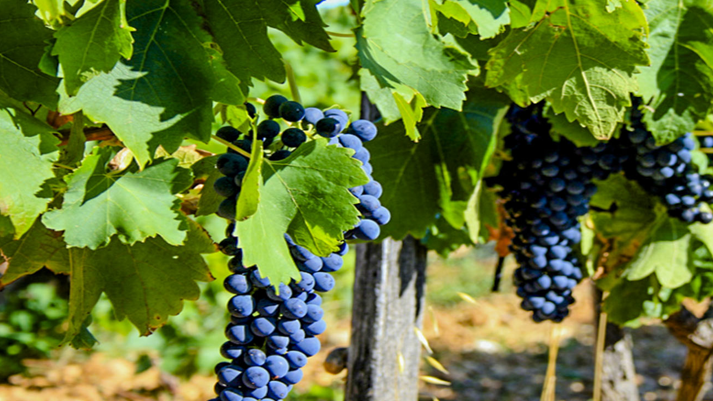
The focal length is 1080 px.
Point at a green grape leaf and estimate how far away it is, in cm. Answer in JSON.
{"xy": [121, 202], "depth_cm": 63.7}
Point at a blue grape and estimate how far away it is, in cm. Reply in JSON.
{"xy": [268, 302], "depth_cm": 66.6}
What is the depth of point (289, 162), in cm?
64.0
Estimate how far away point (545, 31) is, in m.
0.717
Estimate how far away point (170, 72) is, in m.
0.631
